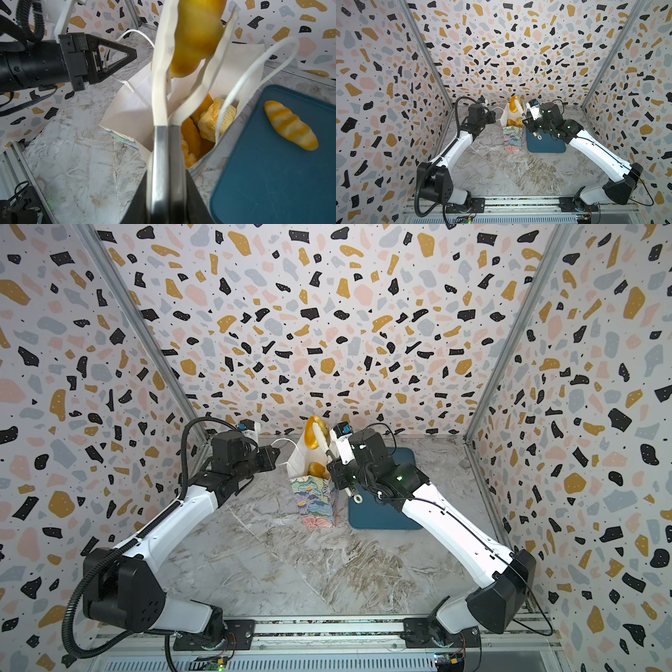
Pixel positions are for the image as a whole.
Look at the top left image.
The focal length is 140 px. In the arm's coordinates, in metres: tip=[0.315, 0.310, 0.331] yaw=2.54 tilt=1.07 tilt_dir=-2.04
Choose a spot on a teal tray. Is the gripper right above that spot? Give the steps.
Teal tray: pixel (274, 185)
Going straight down, the gripper lands at: (165, 177)
Gap right in the image ≈ 0.176 m
Gap up in the image ≈ 0.007 m (as if seen from straight overhead; perspective puts the point's pixel below the landing spot)
Image right, in the arm's axes = (cos(yaw), sin(yaw)) = (cos(2.54), sin(2.54)) = (-0.824, 0.566)
Image up, in the arm's axes = (-sin(yaw), cos(yaw)) = (-0.566, -0.824)
Move = gap right · image right + gap up · image up = 0.176 · (-0.824, 0.566) + 0.007 · (-0.566, -0.824) = (-0.149, 0.094) m
New position = tip + move = (0.315, 0.310) + (-0.149, 0.094) = (0.166, 0.404) m
Distance to move = √((-0.149)² + 0.094²) = 0.176 m
Lined up (within 0.02 m)? 0.176 ≥ 0.02, so no
